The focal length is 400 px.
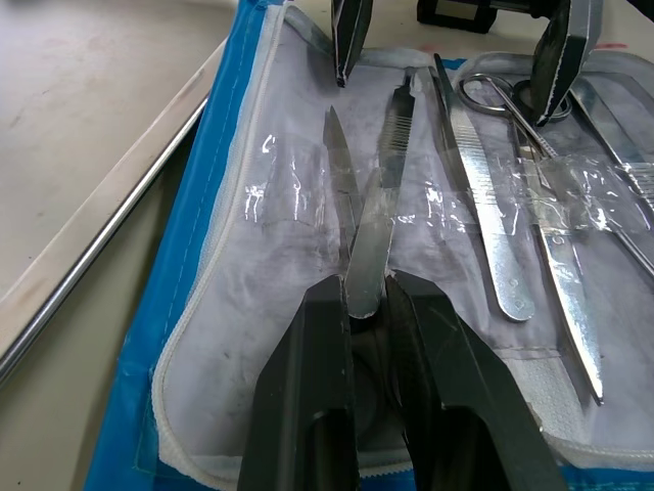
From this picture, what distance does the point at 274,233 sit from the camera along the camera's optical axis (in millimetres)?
109

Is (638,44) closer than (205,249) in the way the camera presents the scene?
No

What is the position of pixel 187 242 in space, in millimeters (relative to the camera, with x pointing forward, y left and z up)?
(102, 35, 1)

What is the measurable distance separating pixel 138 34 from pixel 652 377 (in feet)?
0.82

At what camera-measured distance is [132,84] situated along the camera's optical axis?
179 mm

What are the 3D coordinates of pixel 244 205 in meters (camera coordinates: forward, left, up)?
(0.110, 0.022, 0.011)

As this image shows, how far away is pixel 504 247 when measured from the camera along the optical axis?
0.11 m

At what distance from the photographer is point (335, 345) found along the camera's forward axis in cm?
6.8

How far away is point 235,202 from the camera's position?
108 mm

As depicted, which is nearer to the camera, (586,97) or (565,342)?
(565,342)

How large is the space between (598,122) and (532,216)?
0.232 feet

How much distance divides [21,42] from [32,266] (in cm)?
17.0

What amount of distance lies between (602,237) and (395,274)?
72 millimetres

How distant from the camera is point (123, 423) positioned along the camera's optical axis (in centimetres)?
7.7

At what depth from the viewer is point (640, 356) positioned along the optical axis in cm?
10.0

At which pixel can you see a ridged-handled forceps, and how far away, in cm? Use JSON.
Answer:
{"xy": [380, 174], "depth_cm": 12.9}

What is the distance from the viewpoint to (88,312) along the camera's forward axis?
0.11 metres
